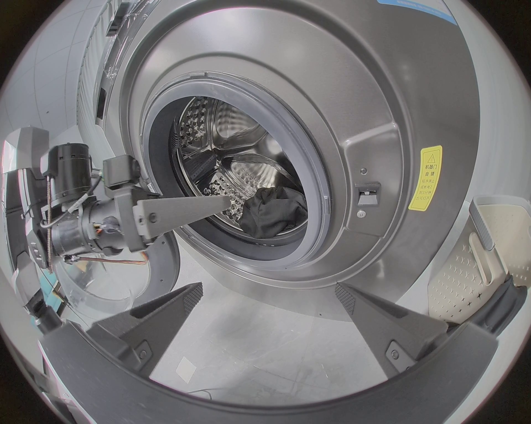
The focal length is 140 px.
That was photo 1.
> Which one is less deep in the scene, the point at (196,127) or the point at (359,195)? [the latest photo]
point at (359,195)
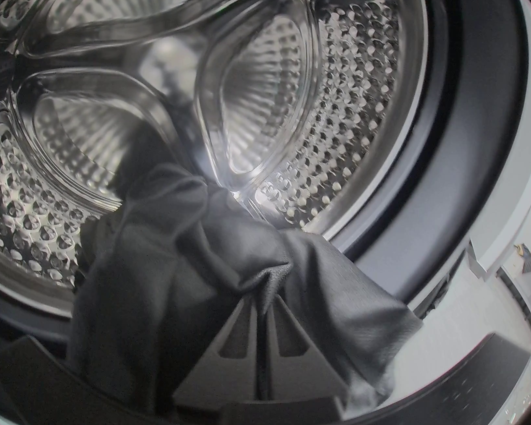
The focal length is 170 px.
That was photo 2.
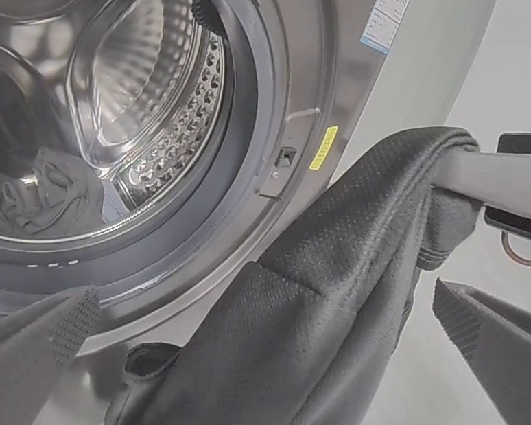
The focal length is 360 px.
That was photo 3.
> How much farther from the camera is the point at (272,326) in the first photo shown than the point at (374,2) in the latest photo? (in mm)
116
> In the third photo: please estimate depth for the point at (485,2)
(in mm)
1764
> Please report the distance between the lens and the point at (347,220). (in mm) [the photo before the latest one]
134
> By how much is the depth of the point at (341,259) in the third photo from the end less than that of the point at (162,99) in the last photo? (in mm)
363
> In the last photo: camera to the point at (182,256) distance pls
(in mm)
358
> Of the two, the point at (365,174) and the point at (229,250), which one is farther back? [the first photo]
point at (229,250)
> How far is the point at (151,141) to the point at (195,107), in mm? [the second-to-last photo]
81
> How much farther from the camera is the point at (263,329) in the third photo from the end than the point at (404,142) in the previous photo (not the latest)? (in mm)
304
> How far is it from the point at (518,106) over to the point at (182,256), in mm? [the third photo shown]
2490
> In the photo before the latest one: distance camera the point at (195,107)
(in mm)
192
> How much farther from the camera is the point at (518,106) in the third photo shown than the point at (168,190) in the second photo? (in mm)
1836
